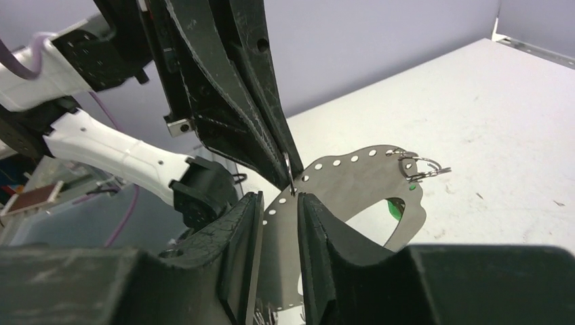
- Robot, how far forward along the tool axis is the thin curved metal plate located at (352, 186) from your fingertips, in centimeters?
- 1.2 centimeters
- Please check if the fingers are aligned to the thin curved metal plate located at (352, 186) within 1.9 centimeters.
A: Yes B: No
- B
